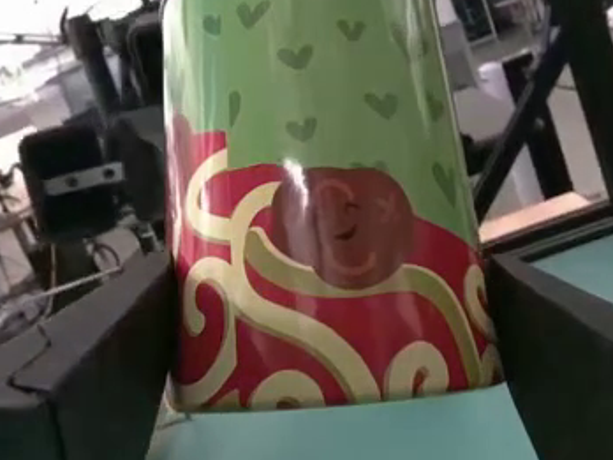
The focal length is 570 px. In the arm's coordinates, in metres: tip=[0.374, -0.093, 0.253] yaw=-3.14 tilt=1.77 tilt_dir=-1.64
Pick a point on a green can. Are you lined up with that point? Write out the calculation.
Green can: pixel (321, 175)
Going straight down, the gripper lands at: (334, 279)
Offset right in the picture ≈ 0.004 m
Offset up in the picture ≈ -0.017 m, ignoring height (the point only appears above the landing spot because of the viewpoint)
Picture right, in the arm's axes = (cos(yaw), sin(yaw)) = (cos(-3.14), sin(-3.14)) = (-1.000, -0.002)
Picture up, in the arm's axes = (-sin(yaw), cos(yaw)) = (0.002, -1.000)
Move = offset right × picture right + offset up × picture up = 0.004 × (-1.000, -0.002) + (-0.017) × (0.002, -1.000) = (-0.004, 0.017) m
Goal = tip + move = (0.374, -0.093) + (-0.004, 0.017) = (0.370, -0.076) m
Distance to move = √((-0.004)² + 0.017²) = 0.017 m
Lined up (within 0.02 m)? 0.017 < 0.02, so yes
